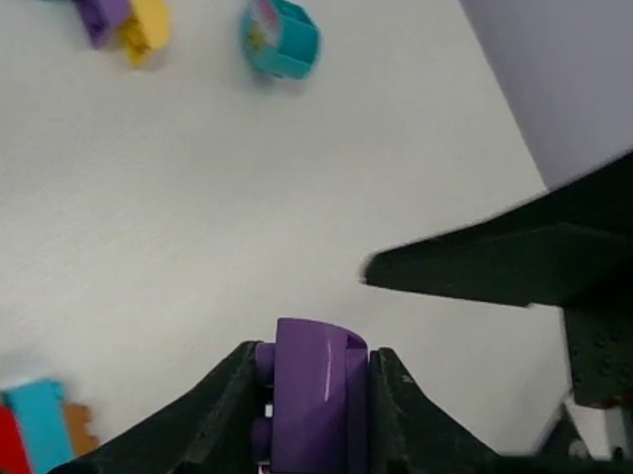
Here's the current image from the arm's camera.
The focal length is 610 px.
Which of these two is further from the camera: the purple lego near [321, 409], the point at [430, 272]? Return JSON.
Answer:
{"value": "point at [430, 272]"}
Which of these two is further from the camera: the point at [318, 193], the point at [524, 55]? Return JSON.
Answer:
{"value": "point at [524, 55]"}
Which of these two is further from the camera: the point at [519, 174], the point at [195, 471]? Return JSON.
Answer:
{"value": "point at [519, 174]"}
Which of these two is further from the camera: the point at [351, 282], the point at [524, 434]? Return JSON.
Answer:
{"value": "point at [524, 434]"}
how far apart the purple lego near [321, 409] and the point at [318, 193]
(in centimetres) Return JSON.
Answer:
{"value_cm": 34.1}
